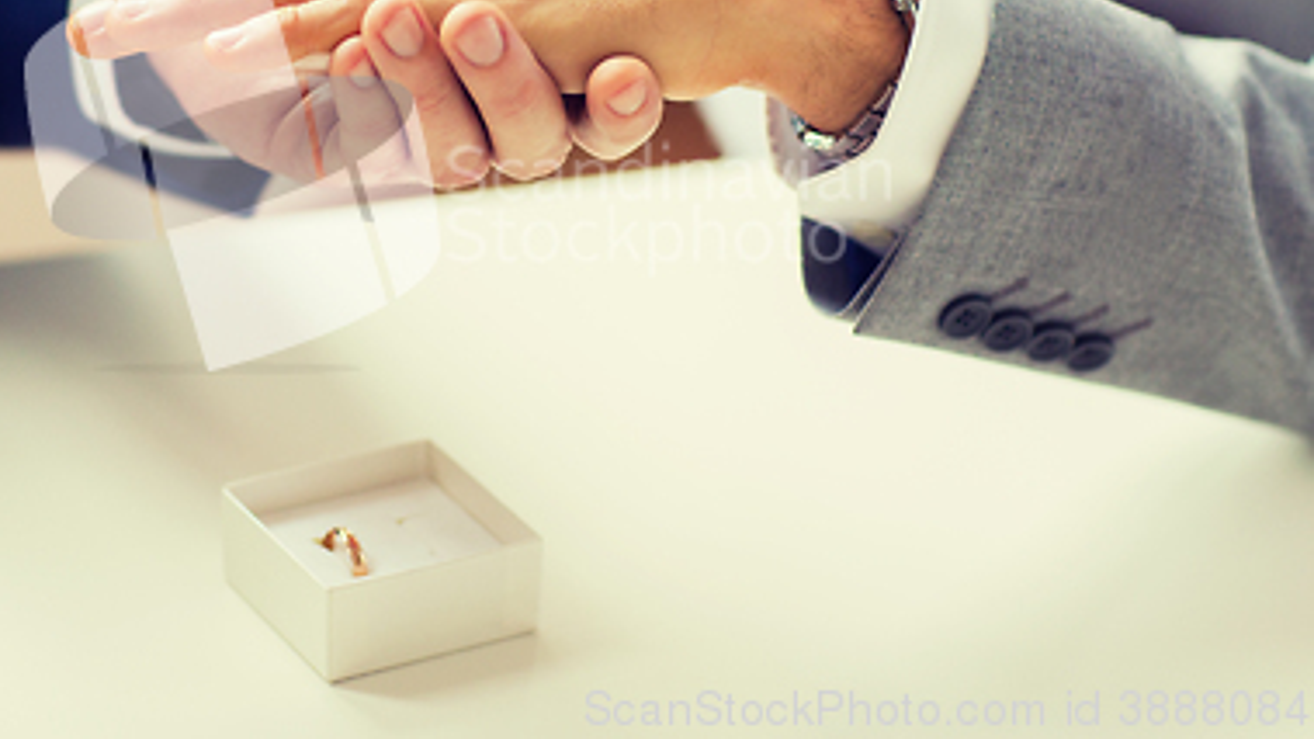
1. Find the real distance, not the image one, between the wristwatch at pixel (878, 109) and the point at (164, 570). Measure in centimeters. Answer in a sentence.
I'd say 21.4 centimeters.
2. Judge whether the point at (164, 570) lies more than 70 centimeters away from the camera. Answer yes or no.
No.
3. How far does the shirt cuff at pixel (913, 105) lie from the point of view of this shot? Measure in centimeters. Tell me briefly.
Roughly 52.3 centimeters.
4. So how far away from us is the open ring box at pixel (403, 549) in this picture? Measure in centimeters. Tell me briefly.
Close to 48.4 centimeters.
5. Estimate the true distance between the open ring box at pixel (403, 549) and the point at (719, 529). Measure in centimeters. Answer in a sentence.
It's about 8.4 centimeters.
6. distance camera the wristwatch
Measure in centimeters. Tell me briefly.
Depth: 56.1 centimeters.
